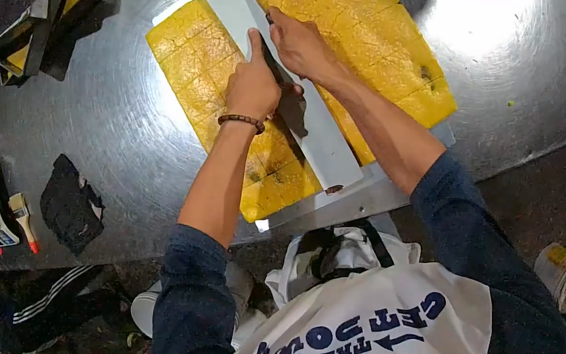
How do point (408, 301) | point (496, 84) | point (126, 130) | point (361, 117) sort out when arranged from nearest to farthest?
point (408, 301)
point (361, 117)
point (496, 84)
point (126, 130)

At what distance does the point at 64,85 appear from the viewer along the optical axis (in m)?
0.564

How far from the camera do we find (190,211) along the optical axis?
0.329m

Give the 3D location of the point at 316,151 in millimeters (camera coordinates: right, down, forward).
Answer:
(54, -41, 467)

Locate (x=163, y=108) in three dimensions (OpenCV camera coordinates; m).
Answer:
(-0.240, -0.140, 0.548)

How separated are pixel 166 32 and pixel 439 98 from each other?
505mm

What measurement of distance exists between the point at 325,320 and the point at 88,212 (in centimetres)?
64.0

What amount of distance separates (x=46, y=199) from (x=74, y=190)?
13.9 centimetres

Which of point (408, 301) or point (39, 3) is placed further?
point (39, 3)

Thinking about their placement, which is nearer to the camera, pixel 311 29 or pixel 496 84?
pixel 311 29

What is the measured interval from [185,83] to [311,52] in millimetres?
251

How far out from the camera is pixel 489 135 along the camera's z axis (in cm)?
45.2

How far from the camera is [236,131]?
351 millimetres

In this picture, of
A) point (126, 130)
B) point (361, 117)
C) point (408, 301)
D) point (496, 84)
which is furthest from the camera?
point (126, 130)

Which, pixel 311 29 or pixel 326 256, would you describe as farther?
pixel 326 256

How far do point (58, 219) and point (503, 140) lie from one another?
1094 mm

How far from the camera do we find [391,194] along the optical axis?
527 mm

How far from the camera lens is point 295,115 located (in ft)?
1.501

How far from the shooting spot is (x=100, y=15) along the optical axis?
1.625 ft

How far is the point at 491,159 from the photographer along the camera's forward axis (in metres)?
0.462

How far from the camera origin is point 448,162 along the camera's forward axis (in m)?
0.484

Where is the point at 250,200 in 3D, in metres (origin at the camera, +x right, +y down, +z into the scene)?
(-0.058, 0.041, 0.517)

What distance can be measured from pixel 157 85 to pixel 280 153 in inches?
11.47
